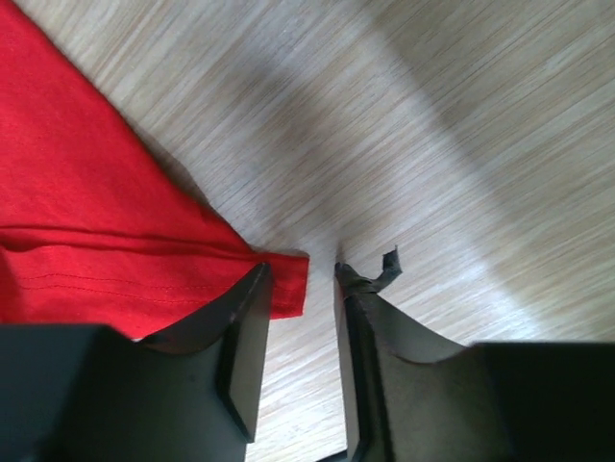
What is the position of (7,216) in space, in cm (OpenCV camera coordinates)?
(-11.9, -0.6, 14.6)

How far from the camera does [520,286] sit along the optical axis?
147 millimetres

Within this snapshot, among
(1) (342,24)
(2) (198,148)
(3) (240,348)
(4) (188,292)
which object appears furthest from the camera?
(4) (188,292)

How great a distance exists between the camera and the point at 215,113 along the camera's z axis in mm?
122

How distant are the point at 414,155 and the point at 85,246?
13.1cm

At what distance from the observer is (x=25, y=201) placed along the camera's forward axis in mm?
143

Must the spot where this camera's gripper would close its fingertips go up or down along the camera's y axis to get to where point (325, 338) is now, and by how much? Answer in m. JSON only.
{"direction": "down", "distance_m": 0.030}

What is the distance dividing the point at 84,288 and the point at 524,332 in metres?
0.19

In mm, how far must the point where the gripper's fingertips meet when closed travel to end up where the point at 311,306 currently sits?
18

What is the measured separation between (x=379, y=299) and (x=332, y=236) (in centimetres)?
4.0

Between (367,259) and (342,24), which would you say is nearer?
(342,24)

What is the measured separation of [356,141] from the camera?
0.12 metres

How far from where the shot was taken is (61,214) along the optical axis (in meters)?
0.14

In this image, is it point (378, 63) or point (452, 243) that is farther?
point (452, 243)

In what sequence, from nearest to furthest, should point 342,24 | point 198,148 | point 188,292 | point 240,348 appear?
1. point 240,348
2. point 342,24
3. point 198,148
4. point 188,292

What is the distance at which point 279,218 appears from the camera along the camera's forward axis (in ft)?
0.46

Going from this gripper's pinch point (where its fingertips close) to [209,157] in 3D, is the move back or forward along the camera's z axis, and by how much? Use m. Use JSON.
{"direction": "back", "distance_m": 0.020}

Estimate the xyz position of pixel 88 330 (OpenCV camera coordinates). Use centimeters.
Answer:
(-2.0, 0.9, 3.5)

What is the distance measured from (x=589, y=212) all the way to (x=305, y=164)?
0.327ft

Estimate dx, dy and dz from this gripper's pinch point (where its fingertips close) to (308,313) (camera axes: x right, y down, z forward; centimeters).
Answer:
(0.3, 1.8, 1.3)

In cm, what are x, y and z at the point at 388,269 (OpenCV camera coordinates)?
(3.1, 1.5, 14.5)

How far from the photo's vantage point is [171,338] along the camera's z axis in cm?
7.5

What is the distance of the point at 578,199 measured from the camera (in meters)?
0.13

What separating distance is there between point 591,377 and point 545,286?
0.13m

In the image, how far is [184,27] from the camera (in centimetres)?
11.0

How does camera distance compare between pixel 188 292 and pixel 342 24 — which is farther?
pixel 188 292

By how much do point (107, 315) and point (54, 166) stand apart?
6.9 cm
